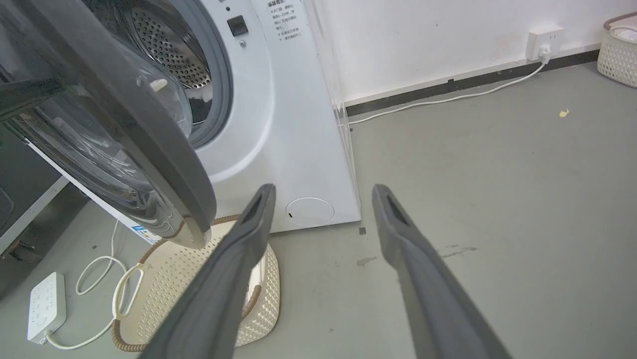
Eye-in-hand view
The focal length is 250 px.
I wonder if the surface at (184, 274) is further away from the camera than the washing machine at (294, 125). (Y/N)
Y
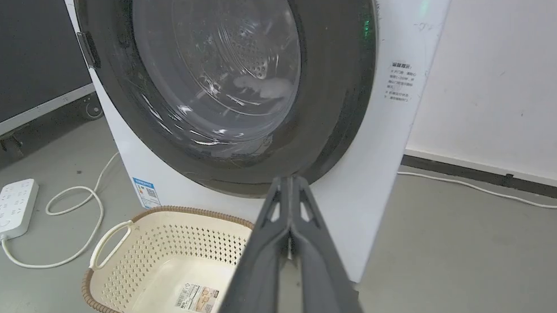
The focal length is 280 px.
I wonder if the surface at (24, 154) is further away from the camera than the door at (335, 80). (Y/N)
Y
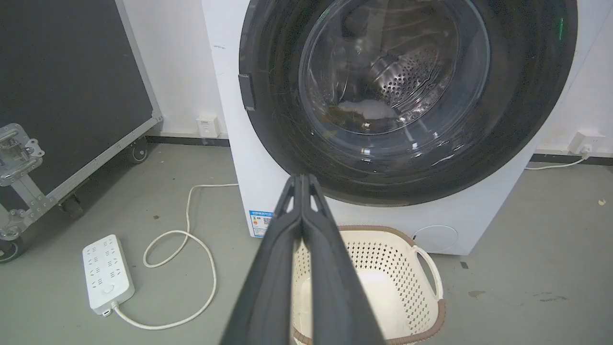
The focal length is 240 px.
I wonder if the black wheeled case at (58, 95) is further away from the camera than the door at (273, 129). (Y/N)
Y
